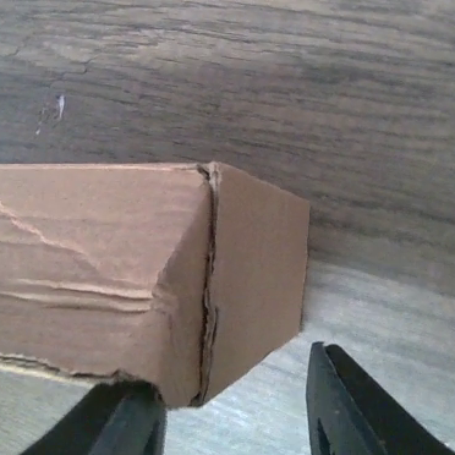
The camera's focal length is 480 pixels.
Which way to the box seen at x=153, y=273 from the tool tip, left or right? Left.
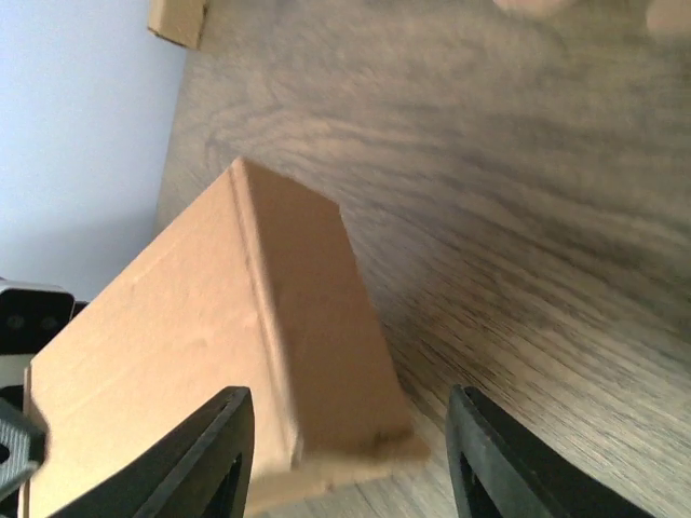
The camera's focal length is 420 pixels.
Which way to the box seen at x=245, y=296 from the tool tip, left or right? Left.
